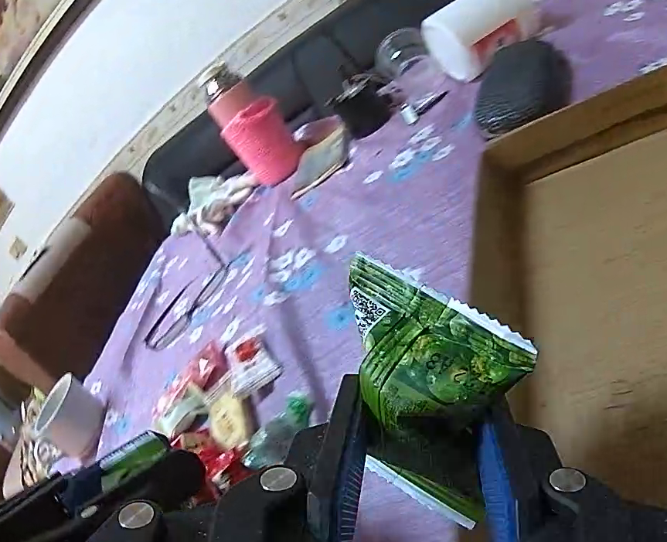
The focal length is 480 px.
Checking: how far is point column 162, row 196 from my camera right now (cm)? 177.9 cm
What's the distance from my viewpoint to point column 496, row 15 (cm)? 42.1 cm
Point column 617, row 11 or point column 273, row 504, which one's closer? Point column 273, row 504
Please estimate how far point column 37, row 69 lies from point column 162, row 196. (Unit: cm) 92.2 cm
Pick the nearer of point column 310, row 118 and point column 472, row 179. Point column 472, row 179
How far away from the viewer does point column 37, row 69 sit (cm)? 171.3 cm
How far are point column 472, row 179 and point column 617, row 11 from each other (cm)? 27.6 cm
